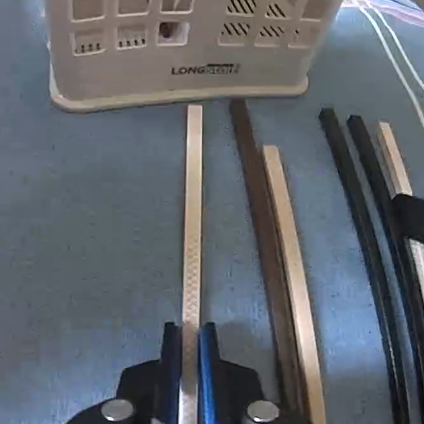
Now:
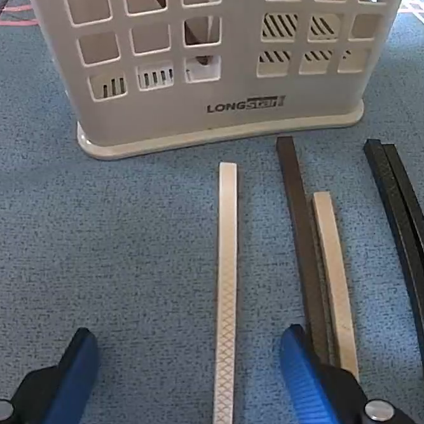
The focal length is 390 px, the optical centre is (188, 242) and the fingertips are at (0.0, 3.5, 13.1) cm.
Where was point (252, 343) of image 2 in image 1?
[212, 270]
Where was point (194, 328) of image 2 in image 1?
[160, 257]
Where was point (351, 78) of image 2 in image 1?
[298, 53]
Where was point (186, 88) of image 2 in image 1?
[156, 50]
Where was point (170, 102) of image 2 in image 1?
[140, 61]
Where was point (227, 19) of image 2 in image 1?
out of view
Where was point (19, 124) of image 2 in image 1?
out of view
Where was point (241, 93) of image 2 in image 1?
[203, 58]
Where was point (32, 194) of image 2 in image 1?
[6, 139]
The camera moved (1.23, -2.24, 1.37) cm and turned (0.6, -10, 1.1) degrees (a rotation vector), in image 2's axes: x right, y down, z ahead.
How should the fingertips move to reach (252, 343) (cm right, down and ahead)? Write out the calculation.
Same point in image 1: (212, 270)
Lens distortion: small
Corrected for the turn = (212, 270) rotated by (-0.6, 10, -1.1) degrees = (282, 274)
Disparity in y = 274 - 343 = -69 px
Pixels from centre = 274 - 242 = 32 px
Depth = (focal length * move down - pixels from centre * move ahead) / disparity = (390 * (-2.24) - 32 * 1.37) / (-69) = (-873.6 - 43.84) / (-69) = -917.44 / (-69) = 13.3 cm
Right of the camera = (x - centre x) * depth / focal length = (252 - 188) * 13.3 / 390 = 2.2 cm
Down from the camera = (y - centre y) * depth / focal length = (343 - 242) * 13.3 / 390 = 3.4 cm
Offset = (right, down, depth) - fingertips = (2.2, 3.4, 13.3) - (0.0, 3.5, 13.1) = (2.2, -0.1, 0.2) cm
Would closing now pinch that exact spot? maybe
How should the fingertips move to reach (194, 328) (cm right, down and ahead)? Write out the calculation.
Same point in image 1: (160, 257)
Lens distortion: small
Corrected for the turn = (160, 257) rotated by (-0.6, 10, -1.1) degrees = (229, 261)
Disparity in y = 261 - 328 = -67 px
Pixels from centre = 261 - 242 = 19 px
Depth = (focal length * move down - pixels from centre * move ahead) / disparity = (390 * (-2.24) - 19 * 1.37) / (-67) = (-873.6 - 26.03) / (-67) = -899.63 / (-67) = 13.4 cm
Right of the camera = (x - centre x) * depth / focal length = (194 - 188) * 13.4 / 390 = 0.2 cm
Down from the camera = (y - centre y) * depth / focal length = (328 - 242) * 13.4 / 390 = 3.0 cm
Offset = (right, down, depth) - fingertips = (0.2, 3.0, 13.4) - (0.0, 3.5, 13.1) = (0.2, -0.5, 0.3) cm
Would closing now pinch that exact spot? yes
